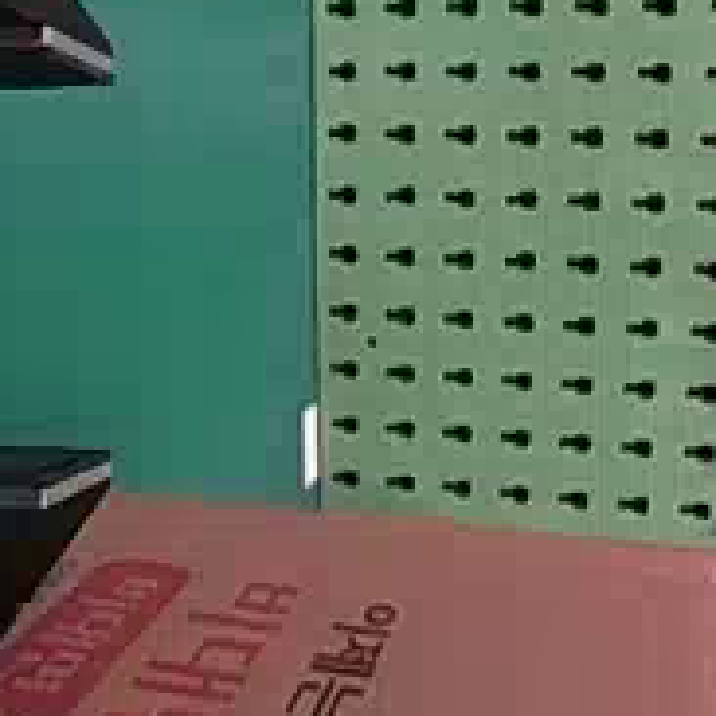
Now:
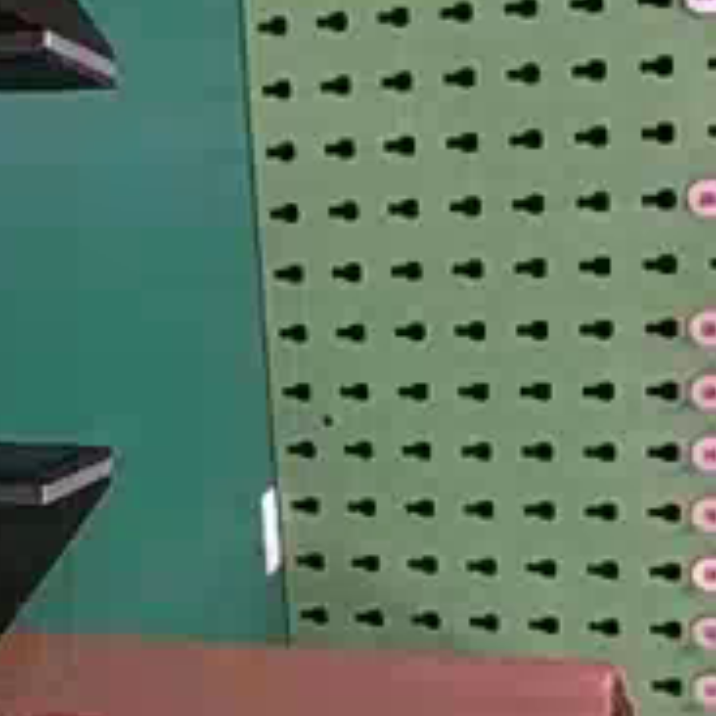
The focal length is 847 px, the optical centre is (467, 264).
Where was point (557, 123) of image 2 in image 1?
[621, 56]
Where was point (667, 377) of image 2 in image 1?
[712, 319]
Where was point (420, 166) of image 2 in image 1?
[480, 93]
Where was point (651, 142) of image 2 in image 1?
[715, 82]
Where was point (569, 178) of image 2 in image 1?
[630, 113]
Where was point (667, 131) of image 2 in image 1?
out of view
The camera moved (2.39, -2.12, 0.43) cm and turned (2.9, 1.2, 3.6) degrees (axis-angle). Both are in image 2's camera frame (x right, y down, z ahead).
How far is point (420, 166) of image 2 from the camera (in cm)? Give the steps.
In image 1: (480, 93)
Lens distortion: small
With the camera's turn undone = (480, 93) rotated by (-2.9, -1.2, -3.6) degrees = (453, 137)
Disparity in x = 453 - 420 = 33 px
Pixels from centre = 453 - 467 = -14 px
Depth = (focal length · move right - pixels from centre · move ahead) / disparity = (847 · 2.39 - (-14) · 0.43) / 33 = (2024.33 - (-6.02)) / 33 = 2030.35 / 33 = 61.5 cm
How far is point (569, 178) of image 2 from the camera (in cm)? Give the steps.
In image 1: (630, 113)
Lens distortion: small
With the camera's turn undone = (630, 113) rotated by (-2.9, -1.2, -3.6) degrees = (602, 148)
Disparity in x = 602 - 569 = 33 px
Pixels from centre = 602 - 467 = 135 px
Depth = (focal length · move right - pixels from centre · move ahead) / disparity = (847 · 2.39 - 135 · 0.43) / 33 = (2024.33 - 58.05) / 33 = 1966.28 / 33 = 59.6 cm
